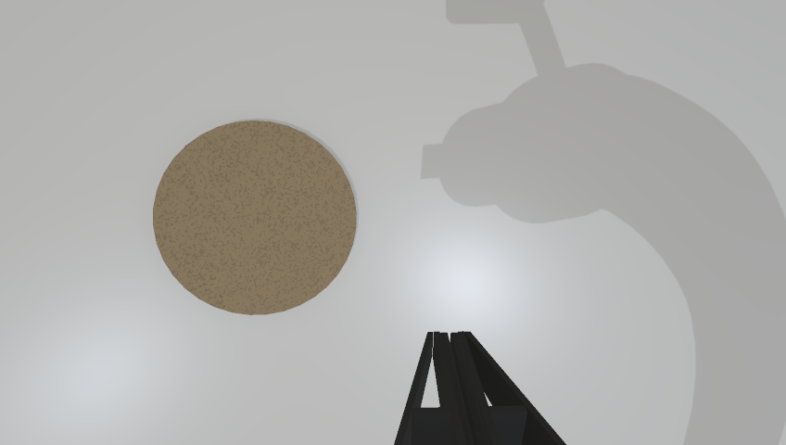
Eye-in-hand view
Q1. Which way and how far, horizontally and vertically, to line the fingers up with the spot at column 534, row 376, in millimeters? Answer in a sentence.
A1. The end effector points straight at the spot at column 534, row 376 after shifting 77mm right and 122mm down.

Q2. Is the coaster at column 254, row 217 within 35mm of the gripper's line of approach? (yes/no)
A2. no

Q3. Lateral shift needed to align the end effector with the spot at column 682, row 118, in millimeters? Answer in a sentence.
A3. Seen from the wrist camera, the spot at column 682, row 118 is offset from the fingertips by 181mm right.

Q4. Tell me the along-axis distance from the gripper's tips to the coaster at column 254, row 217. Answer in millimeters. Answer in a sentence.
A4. The forward distance from the fingertips along the approach axis to the coaster at column 254, row 217 is 113mm.

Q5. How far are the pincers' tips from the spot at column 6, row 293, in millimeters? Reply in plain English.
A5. Distance from the fingertips to the spot at column 6, row 293: 212mm.

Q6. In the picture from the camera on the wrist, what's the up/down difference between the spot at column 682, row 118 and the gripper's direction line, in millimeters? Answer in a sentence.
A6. In the wrist view, the vertical jog that puts the tool tip in line with the spot at column 682, row 118 is 24mm up.

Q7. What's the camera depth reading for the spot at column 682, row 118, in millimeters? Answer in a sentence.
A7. The estimated depth of the spot at column 682, row 118 from the camera is 283mm.

